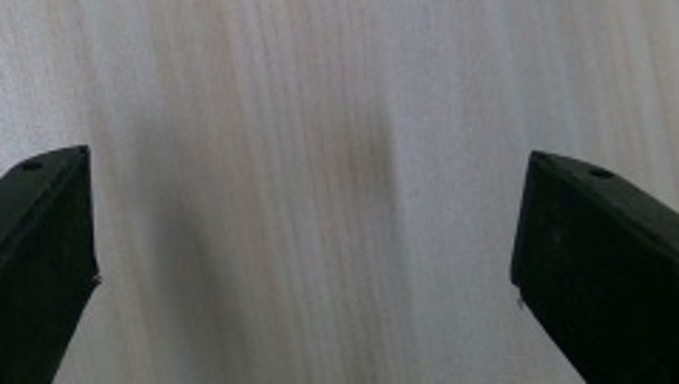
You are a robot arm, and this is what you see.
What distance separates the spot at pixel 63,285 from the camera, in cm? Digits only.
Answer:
8.1
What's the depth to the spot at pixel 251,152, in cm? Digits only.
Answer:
12.7
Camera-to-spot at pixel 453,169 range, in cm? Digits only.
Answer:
13.9
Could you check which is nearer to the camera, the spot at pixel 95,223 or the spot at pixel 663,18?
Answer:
spot at pixel 95,223
